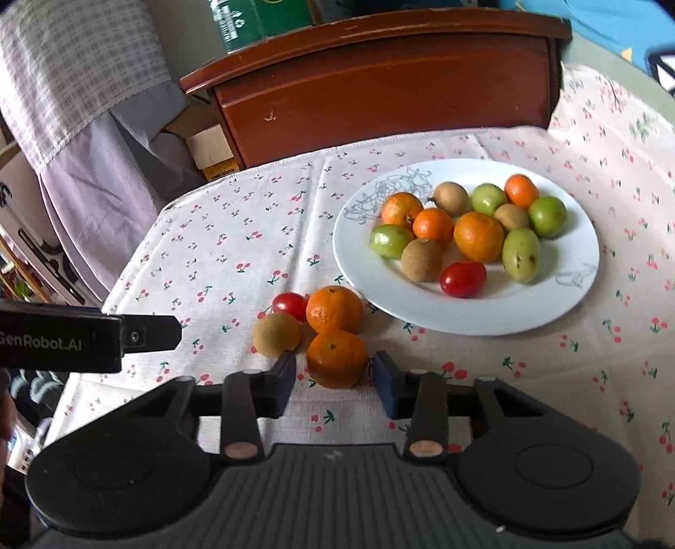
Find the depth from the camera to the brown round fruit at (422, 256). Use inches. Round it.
7 in.
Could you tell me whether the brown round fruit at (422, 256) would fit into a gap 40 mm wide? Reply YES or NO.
YES.
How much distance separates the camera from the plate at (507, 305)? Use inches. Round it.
6 in.
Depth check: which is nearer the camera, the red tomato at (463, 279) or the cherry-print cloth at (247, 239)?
The red tomato.
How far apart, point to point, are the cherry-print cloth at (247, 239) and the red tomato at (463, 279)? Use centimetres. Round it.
21 cm.
